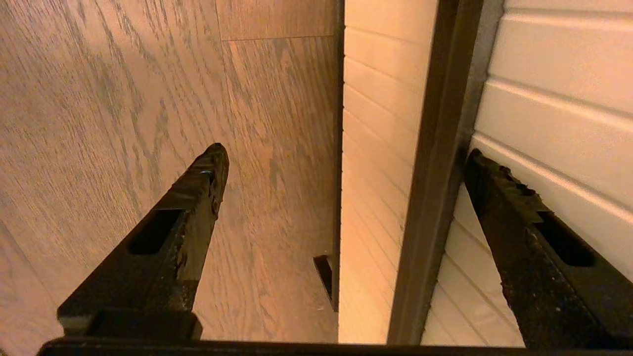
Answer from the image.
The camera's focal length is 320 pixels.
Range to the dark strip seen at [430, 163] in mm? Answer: ~134 mm
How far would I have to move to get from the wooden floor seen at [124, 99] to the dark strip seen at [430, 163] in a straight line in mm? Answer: ~316 mm
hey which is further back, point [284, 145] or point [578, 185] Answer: Point [284, 145]
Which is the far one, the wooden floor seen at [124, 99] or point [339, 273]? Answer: Point [339, 273]
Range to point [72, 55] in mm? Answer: ~290 mm
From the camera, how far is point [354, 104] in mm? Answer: ~236 mm
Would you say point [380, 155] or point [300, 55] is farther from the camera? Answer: Point [300, 55]
